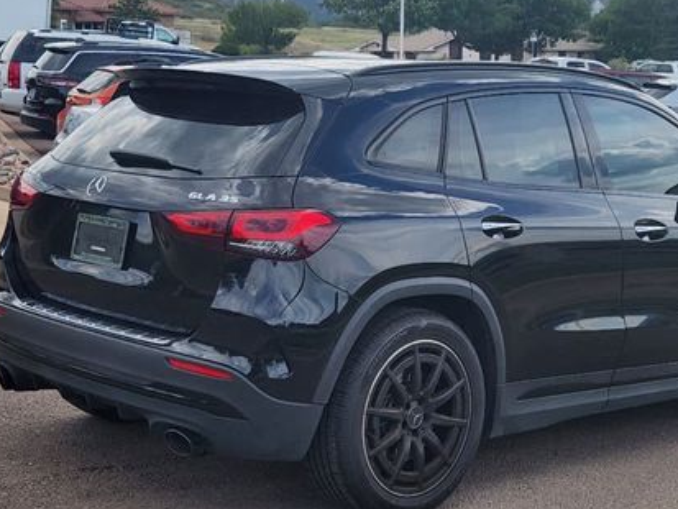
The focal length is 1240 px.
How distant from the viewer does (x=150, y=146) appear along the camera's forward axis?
473cm

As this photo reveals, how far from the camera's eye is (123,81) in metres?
5.26

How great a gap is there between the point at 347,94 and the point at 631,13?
7594 centimetres

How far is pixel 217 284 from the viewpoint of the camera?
14.1ft

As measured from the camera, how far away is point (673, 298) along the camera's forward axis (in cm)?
552

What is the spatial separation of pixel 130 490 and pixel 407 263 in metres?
1.44

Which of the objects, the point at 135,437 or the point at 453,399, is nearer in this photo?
the point at 453,399

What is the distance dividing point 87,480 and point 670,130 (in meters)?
3.07

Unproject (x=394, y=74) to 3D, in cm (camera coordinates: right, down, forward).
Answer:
(22, -72, 490)

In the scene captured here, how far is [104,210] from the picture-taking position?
4.64 m

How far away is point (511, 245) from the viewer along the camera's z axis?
15.9 ft

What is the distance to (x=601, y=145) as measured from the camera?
5425 millimetres

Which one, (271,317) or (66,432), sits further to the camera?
(66,432)

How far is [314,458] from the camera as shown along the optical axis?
4.49 m

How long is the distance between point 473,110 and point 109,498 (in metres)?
2.09

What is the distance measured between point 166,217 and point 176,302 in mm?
303

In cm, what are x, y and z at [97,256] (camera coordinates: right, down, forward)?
(-90, 1, 466)

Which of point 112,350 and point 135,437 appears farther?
point 135,437

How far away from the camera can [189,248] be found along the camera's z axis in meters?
4.35

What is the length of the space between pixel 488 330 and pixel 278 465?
1115 mm

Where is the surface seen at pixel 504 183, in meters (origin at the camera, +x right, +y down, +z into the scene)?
(0.67, -0.29, 4.98)
